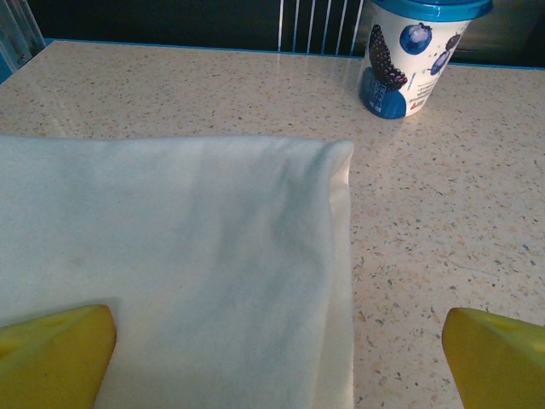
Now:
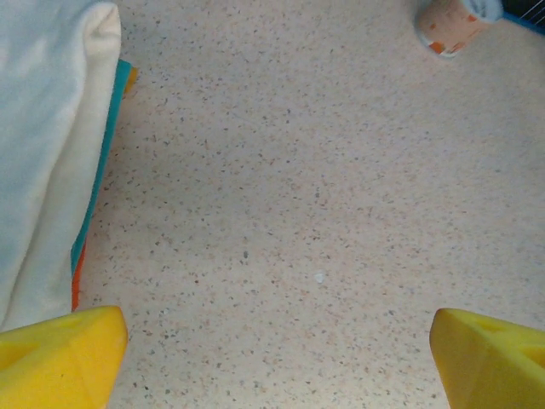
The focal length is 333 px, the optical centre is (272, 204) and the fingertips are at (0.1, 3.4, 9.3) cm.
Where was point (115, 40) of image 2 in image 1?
[343, 192]
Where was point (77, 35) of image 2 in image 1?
[320, 191]
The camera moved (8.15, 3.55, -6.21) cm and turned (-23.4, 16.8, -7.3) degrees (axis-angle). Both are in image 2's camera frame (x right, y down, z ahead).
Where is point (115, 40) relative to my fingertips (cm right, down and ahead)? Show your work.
Match in image 1: (343, 192)
Lens distortion: small
Corrected for the turn = (343, 192) rotated by (23.4, -16.8, 7.3) degrees = (256, 50)
Disparity in x = 256 − 115 = 141 px
Pixels from centre = 256 − 272 = -16 px
Depth = (focal length × move right − pixels from centre × move ahead) ÷ disparity = (333 × 8.15 − (-16) × (-6.21)) ÷ 141 = (2713.95 − 99.36) ÷ 141 = 2614.59 ÷ 141 = 18.5 cm
Right of the camera ≈ -8.9 cm
Down from the camera ≈ -9.2 cm
From the fingertips = (right, down, depth) − fingertips = (-8.9, -9.2, 18.5) − (0.1, 3.4, 9.3) = (-9.0, -12.6, 9.2) cm
Would the fingertips close on that exact spot? no
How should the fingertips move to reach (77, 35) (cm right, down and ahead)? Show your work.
Match in image 1: (320, 191)
Lens distortion: small
Corrected for the turn = (320, 191) rotated by (23.4, -16.8, 7.3) degrees = (231, 44)
Disparity in x = 231 − 77 = 154 px
Pixels from centre = 231 − 272 = -41 px
Depth = (focal length × move right − pixels from centre × move ahead) ÷ disparity = (333 × 8.15 − (-41) × (-6.21)) ÷ 154 = (2713.95 − 254.61) ÷ 154 = 2459.34 ÷ 154 = 16.0 cm
Right of the camera ≈ -9.5 cm
Down from the camera ≈ -8.2 cm
From the fingertips = (right, down, depth) − fingertips = (-9.5, -8.2, 16.0) − (0.1, 3.4, 9.3) = (-9.6, -11.6, 6.7) cm
Would the fingertips close on that exact spot? no
